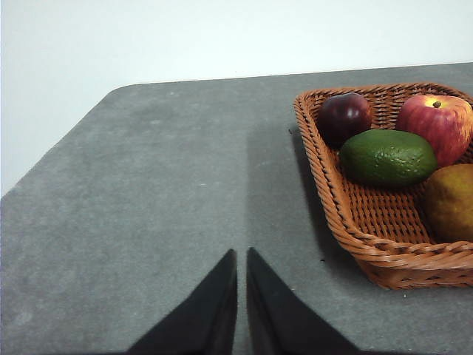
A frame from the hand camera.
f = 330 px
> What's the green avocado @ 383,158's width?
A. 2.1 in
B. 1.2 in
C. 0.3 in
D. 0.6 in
A
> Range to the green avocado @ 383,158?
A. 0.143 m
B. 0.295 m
B
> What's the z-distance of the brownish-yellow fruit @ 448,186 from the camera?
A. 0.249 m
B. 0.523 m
A
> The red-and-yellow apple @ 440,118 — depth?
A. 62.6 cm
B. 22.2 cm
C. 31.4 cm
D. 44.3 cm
C
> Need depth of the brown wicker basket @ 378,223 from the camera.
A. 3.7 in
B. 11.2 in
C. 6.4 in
B
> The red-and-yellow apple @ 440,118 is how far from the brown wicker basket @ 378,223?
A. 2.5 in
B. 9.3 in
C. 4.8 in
C
